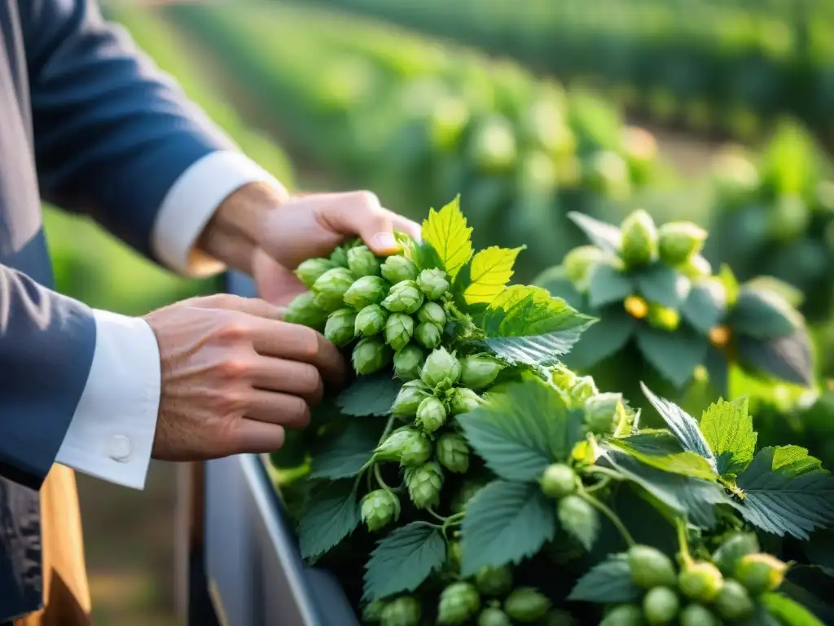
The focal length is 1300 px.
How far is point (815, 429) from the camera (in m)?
0.899
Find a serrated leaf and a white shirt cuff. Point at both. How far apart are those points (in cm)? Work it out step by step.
Serrated leaf: at (670, 488), depth ~ 68.3 cm
White shirt cuff: at (116, 404), depth ~ 78.6 cm
Offset in the image plane ~ 31.7 cm
Depth offset = 78.6 - 68.3 = 10.3 cm
Distance = sqrt(offset in the image plane**2 + depth offset**2) = sqrt(31.7**2 + 10.3**2) = 33.3 cm
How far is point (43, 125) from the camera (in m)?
1.085
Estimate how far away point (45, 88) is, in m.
1.072
